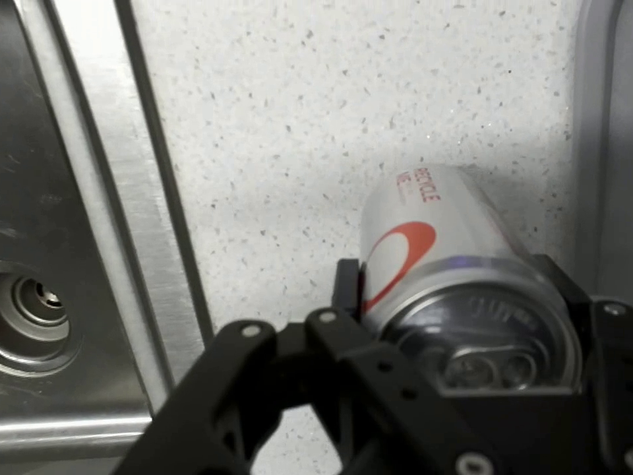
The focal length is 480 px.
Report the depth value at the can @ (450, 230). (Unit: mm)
Approx. 143 millimetres.
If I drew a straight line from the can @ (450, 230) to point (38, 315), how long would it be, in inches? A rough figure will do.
Approx. 18 inches.
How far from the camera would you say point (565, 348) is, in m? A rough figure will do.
Approx. 0.12 metres.
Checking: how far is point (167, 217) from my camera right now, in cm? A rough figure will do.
Approx. 24 centimetres.
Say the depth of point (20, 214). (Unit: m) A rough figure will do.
Approx. 0.40 metres.
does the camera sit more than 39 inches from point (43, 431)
No.
